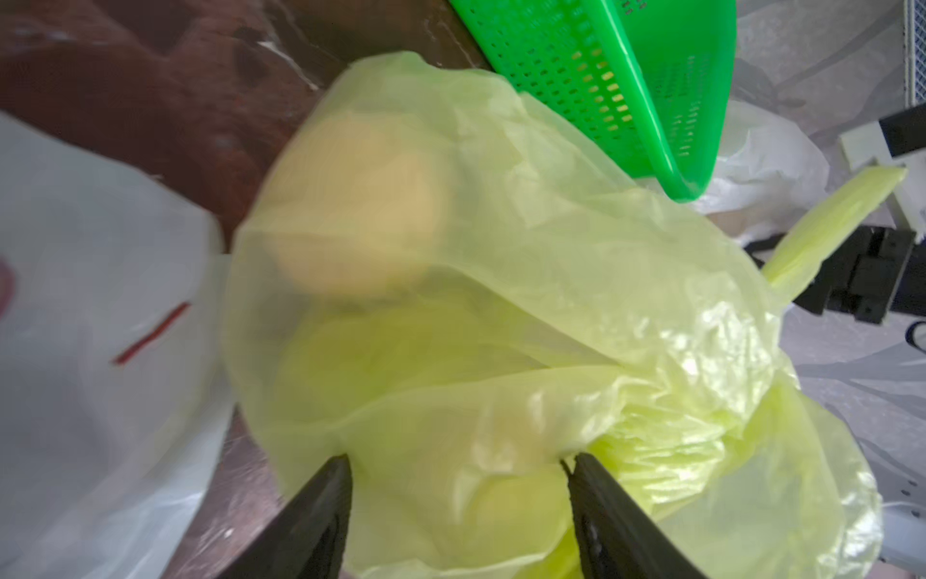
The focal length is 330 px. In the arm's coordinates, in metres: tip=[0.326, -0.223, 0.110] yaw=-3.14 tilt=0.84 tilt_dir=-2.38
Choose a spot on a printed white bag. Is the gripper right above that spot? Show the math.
Printed white bag: at (101, 299)
Spot straight below the gripper: (345, 401)
Error right in the picture ≈ -0.084 m
Error up in the picture ≈ 0.048 m
Picture right, in the arm's axes = (cos(yaw), sin(yaw)) = (cos(-3.14), sin(-3.14)) = (-1.000, -0.002)
Picture up, in the arm's axes = (-sin(yaw), cos(yaw)) = (0.002, -1.000)
Move = error right × picture right + error up × picture up = -0.084 × (-1.000, -0.002) + 0.048 × (0.002, -1.000) = (0.084, -0.048) m
Target = tip + move = (0.326, -0.223) + (0.084, -0.048) = (0.410, -0.271) m
Distance to move = √(0.084² + (-0.048)²) = 0.097 m
Lined up (within 0.02 m)? 0.097 ≥ 0.02, so no
